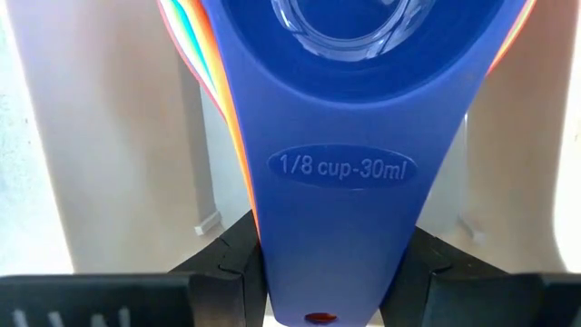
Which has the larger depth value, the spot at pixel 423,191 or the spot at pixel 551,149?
The spot at pixel 551,149

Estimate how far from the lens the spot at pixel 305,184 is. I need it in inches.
~2.4 in

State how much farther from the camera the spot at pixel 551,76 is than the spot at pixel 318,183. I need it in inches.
~2.2 in

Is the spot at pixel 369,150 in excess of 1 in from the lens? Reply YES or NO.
YES

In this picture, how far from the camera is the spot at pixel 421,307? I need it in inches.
~2.5 in

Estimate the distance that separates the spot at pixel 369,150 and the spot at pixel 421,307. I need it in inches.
~1.5 in

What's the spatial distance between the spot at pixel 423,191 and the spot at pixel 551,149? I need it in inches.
~4.1 in

